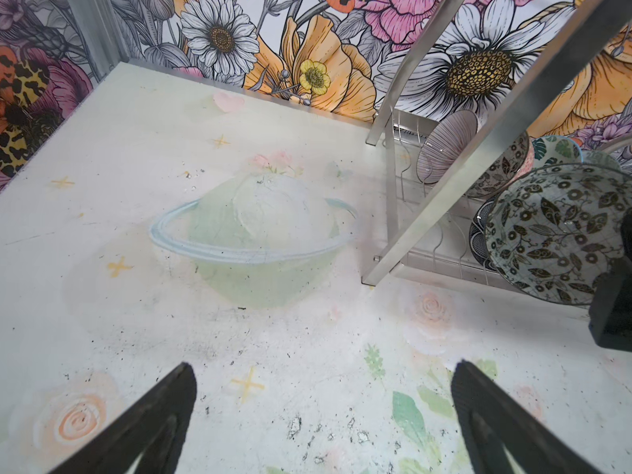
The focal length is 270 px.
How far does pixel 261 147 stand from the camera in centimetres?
43.4

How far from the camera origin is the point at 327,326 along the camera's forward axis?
318mm

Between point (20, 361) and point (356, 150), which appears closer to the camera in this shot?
point (20, 361)

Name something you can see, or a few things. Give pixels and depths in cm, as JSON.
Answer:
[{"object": "faint printed ringed planet", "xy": [252, 238], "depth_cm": 35.3}]

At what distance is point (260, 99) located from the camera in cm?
49.5

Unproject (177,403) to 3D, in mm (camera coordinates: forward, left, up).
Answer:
(85, 43, -48)

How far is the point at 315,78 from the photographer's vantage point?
0.493 meters

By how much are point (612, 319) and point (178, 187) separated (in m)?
0.442

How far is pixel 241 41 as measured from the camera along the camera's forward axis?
0.458m

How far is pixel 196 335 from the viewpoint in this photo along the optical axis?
0.944ft

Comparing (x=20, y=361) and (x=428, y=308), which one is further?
(x=428, y=308)

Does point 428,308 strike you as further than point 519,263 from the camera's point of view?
Yes

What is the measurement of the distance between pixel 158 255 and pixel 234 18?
0.374 meters

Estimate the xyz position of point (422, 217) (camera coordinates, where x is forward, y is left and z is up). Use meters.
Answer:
(0.232, -0.095, 0.017)

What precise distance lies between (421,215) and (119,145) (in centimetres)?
40.9

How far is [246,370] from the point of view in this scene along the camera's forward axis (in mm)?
281

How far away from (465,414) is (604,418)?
0.424 m

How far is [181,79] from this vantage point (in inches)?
18.54
